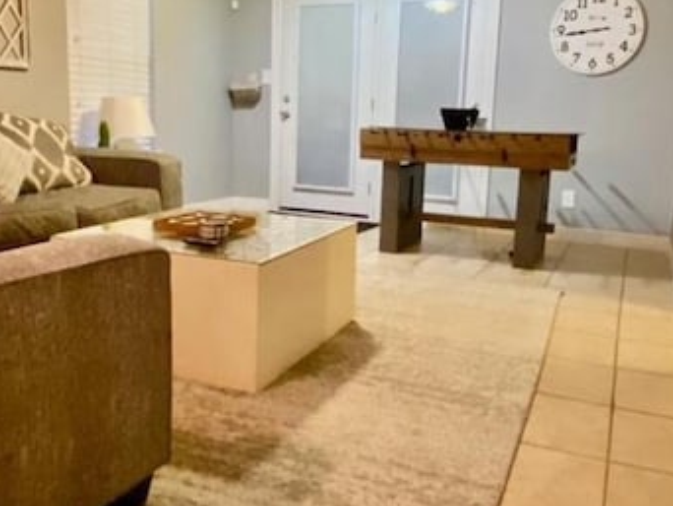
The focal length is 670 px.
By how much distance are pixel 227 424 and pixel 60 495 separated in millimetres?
746

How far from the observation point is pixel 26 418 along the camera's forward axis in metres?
1.18

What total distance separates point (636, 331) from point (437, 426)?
135cm

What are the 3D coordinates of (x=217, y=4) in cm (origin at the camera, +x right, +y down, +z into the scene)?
(-103, -215, 570)

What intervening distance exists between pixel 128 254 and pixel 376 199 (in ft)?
14.5

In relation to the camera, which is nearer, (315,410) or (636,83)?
(315,410)

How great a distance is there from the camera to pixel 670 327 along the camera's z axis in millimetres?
2991

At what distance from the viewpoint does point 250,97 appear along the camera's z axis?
605 centimetres

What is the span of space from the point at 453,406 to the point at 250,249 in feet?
2.78

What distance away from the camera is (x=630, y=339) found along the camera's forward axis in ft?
9.28

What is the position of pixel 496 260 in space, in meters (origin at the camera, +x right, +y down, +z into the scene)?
(0.99, 0.04, 4.19)

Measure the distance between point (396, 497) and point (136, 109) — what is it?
344cm

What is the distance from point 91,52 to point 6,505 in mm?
3955

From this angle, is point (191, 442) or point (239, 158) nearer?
point (191, 442)

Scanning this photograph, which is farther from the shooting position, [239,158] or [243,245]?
[239,158]

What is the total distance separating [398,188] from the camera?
13.9 ft

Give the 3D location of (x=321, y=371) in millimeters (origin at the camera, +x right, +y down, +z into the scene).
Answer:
(-52, 413, 2410)

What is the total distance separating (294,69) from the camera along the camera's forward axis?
19.3 feet

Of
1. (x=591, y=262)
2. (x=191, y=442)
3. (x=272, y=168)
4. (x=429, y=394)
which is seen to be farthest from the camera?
(x=272, y=168)

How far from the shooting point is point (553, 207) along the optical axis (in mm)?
5161

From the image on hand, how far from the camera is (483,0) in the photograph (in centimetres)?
507

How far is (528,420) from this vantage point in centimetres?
209

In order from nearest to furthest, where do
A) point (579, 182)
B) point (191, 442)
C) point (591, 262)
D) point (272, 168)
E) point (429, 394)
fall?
point (191, 442) < point (429, 394) < point (591, 262) < point (579, 182) < point (272, 168)
